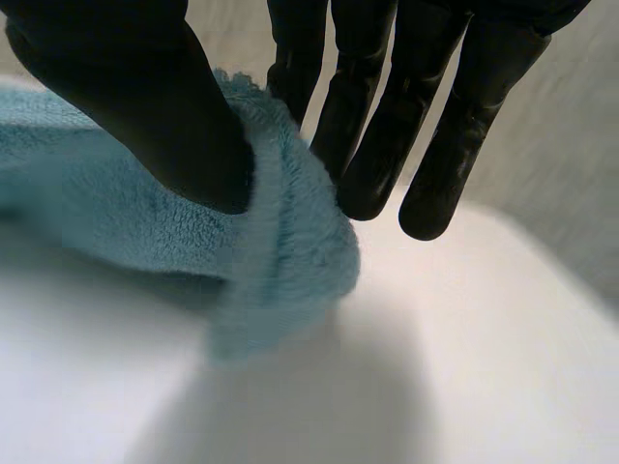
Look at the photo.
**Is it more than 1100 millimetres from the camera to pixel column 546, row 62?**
no

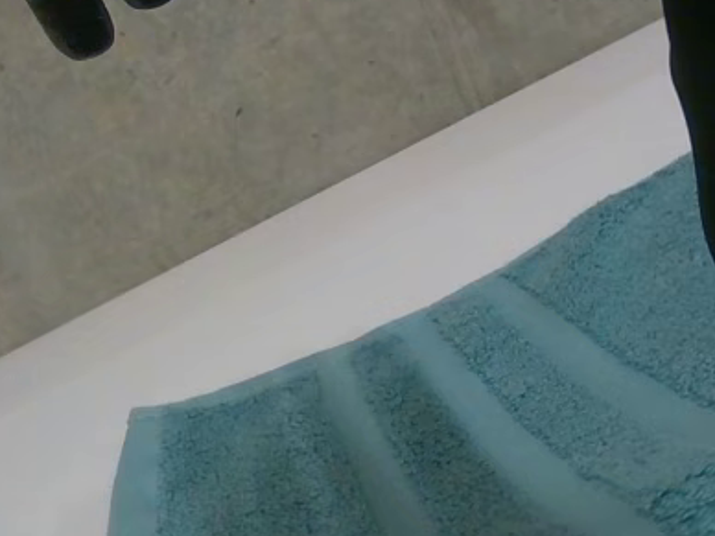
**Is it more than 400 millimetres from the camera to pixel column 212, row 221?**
yes

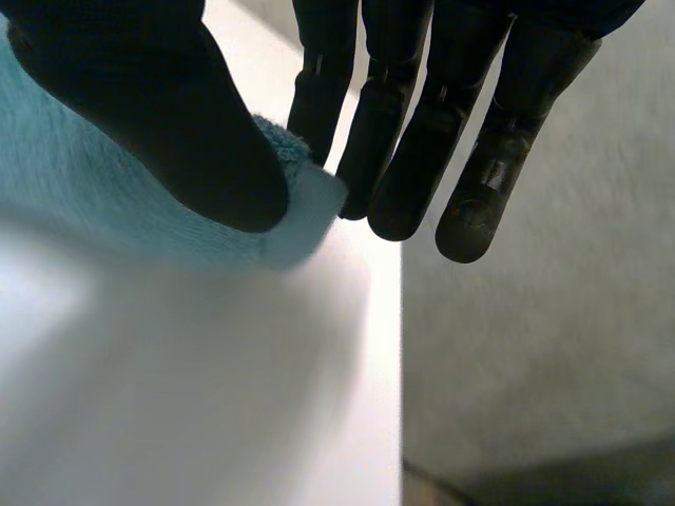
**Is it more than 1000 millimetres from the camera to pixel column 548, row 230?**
no

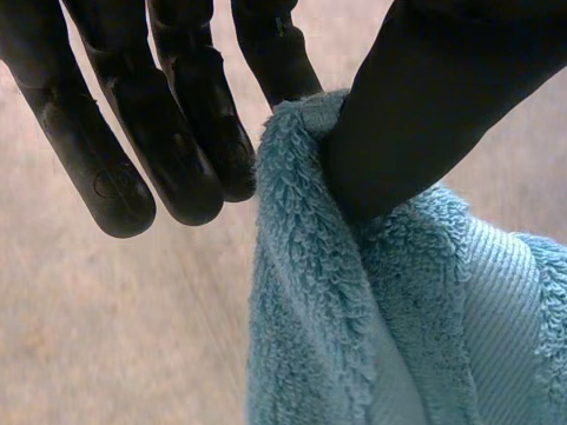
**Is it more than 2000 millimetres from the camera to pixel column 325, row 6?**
no

